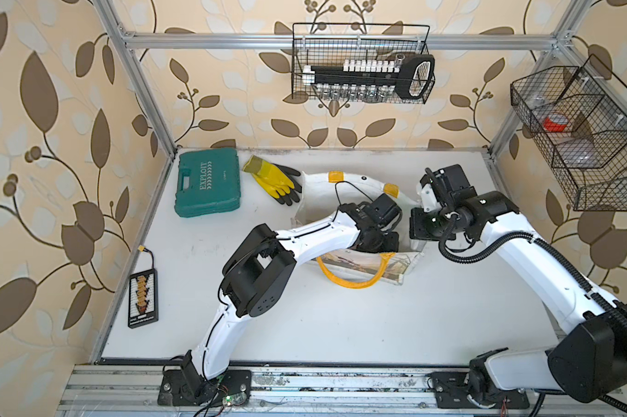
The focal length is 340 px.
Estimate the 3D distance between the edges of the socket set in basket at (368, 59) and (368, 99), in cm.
10.4
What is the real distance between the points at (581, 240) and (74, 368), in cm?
127.6
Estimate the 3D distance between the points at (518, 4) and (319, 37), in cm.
52.0
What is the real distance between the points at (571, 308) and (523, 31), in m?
0.795
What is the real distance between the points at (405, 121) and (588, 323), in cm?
85.6
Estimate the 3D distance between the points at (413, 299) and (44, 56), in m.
1.007
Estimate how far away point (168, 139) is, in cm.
121.5
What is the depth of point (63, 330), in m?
0.749
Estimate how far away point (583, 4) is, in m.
0.839
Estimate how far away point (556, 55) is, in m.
0.924
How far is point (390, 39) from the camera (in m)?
0.914
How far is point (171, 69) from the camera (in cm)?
102.5
